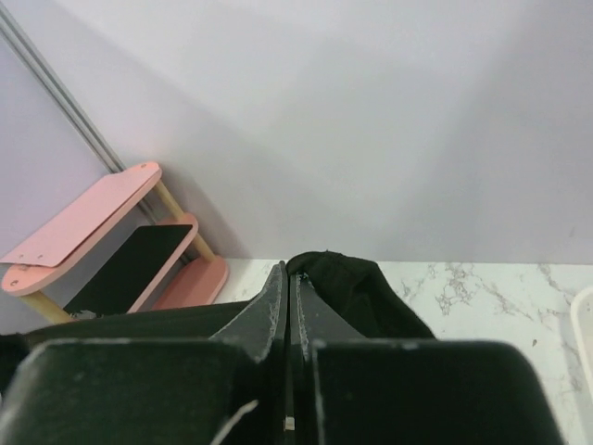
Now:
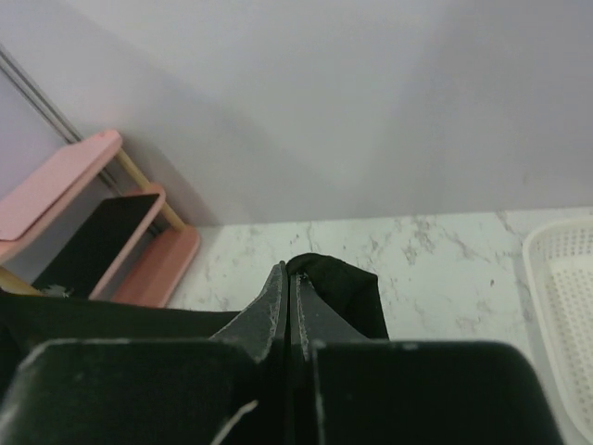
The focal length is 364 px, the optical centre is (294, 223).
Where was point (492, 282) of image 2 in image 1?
[534, 342]
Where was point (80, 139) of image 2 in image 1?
[122, 169]
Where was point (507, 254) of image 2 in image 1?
[551, 312]
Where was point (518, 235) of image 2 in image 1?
[564, 293]
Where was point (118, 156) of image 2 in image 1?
[156, 186]
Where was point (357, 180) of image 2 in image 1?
[391, 223]
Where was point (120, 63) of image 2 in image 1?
[166, 101]
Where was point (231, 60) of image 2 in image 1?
[271, 103]
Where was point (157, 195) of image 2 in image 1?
[191, 225]
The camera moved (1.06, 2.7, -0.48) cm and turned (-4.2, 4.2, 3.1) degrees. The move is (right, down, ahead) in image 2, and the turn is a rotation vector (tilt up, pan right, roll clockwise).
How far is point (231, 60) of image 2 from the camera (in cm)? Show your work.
Match in image 1: (271, 103)
Lens distortion: small
With the camera's turn undone = (271, 103) rotated by (4.2, -4.2, -3.1) degrees = (236, 74)
Shift in y = 74 - 60 = 14 px
Pixels from centre = 74 - 223 = -149 px
Depth = (focal length · move down - pixels from centre · move ahead) / shift = (364 · 2.7 - (-149) · (-0.48)) / 14 = (982.8 - 71.52) / 14 = 911.28 / 14 = 65.1 cm
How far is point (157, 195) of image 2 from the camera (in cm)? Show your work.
Match in image 1: (191, 225)
Lens distortion: small
With the camera's turn undone = (191, 225) rotated by (4.2, -4.2, -3.1) degrees = (161, 204)
Shift in y = 204 - 195 = 9 px, too small to triangulate
Depth ≈ 88.6 cm
